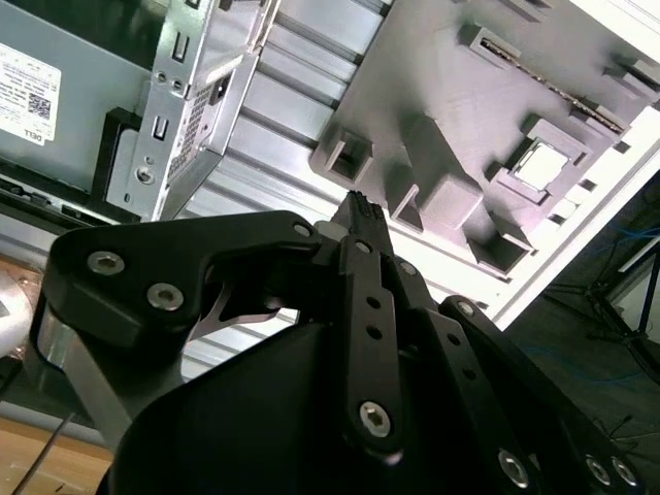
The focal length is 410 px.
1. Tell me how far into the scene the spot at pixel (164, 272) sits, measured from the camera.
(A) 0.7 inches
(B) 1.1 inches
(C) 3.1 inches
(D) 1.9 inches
C
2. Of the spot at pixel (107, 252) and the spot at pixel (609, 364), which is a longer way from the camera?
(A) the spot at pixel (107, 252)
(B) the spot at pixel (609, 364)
B
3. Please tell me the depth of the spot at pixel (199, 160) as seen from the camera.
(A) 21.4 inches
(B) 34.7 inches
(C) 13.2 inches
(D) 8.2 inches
C
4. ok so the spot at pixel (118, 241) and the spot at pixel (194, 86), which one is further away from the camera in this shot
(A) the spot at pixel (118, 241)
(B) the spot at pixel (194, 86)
B
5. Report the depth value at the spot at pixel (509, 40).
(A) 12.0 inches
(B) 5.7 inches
A
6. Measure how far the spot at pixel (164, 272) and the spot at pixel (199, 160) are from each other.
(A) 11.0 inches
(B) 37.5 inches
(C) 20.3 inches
A
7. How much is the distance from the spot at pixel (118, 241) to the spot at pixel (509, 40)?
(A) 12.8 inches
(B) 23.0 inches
A
